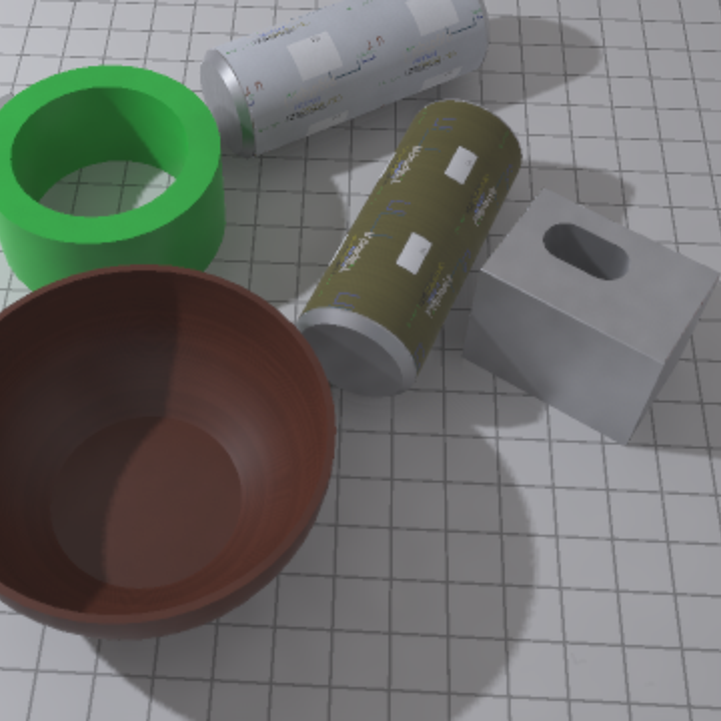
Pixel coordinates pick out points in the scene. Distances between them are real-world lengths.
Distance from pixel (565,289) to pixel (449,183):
7.3cm
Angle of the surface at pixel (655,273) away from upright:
90 deg
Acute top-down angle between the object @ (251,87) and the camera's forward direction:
56 deg
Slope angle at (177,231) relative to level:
89 deg
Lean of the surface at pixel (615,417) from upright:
0 deg
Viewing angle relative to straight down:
34 deg
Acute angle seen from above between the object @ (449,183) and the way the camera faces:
20 deg
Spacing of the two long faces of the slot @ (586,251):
1.9cm
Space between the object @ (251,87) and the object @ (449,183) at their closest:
2.6cm
